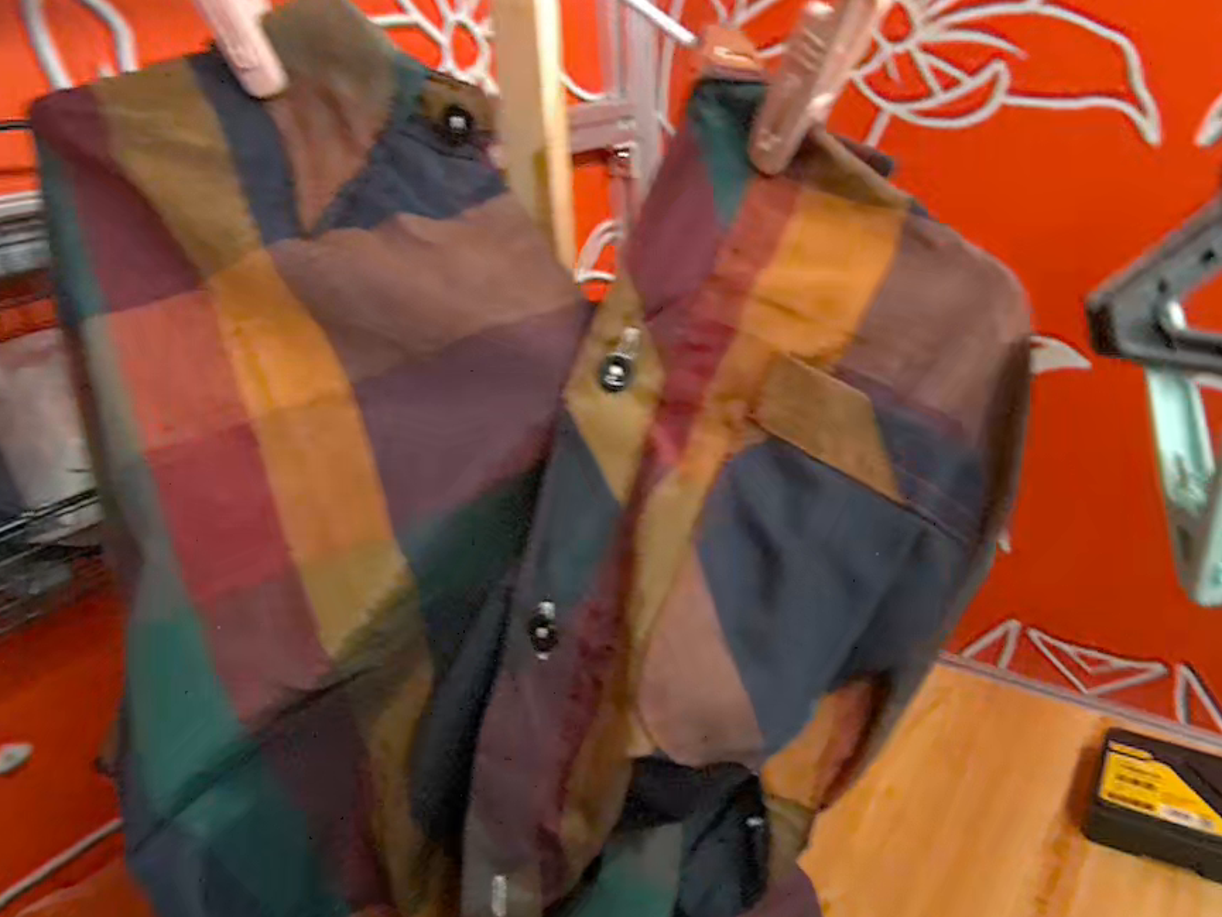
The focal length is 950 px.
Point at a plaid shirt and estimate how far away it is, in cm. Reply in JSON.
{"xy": [550, 567], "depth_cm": 32.6}
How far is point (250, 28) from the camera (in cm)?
32.1
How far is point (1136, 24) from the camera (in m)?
0.63
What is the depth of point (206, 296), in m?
0.33
